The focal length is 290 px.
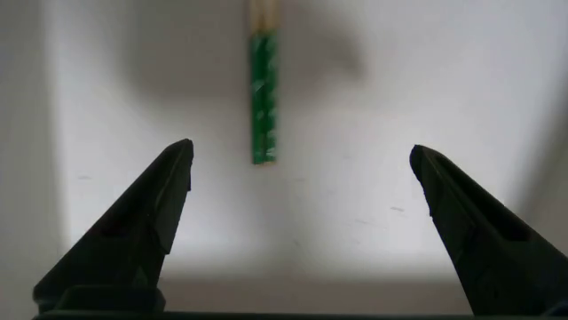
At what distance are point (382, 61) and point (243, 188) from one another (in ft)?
0.41

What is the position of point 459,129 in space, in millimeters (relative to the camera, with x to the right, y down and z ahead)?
(128, -21, 210)

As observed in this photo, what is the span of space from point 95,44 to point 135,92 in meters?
0.03

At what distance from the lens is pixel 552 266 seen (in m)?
0.07

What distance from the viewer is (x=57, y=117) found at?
0.521 ft

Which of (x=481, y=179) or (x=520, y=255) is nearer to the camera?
(x=520, y=255)

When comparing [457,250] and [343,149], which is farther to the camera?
[343,149]

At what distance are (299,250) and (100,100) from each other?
167mm

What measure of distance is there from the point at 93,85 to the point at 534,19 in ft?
0.90

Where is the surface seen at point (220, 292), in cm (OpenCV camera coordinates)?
(-4.8, 10.3, 22.3)

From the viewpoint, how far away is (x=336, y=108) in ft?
0.64

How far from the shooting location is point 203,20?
0.543 ft

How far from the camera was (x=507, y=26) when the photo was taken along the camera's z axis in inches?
7.36

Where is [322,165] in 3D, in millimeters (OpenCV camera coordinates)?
(28, 5, 207)

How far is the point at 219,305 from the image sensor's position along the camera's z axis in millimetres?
225

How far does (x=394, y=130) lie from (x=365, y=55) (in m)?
0.06

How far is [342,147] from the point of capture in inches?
8.06

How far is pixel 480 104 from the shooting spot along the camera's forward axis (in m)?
0.21

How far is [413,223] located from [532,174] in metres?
0.10

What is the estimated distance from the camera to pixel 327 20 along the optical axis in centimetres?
17.8

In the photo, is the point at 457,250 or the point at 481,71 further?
the point at 481,71
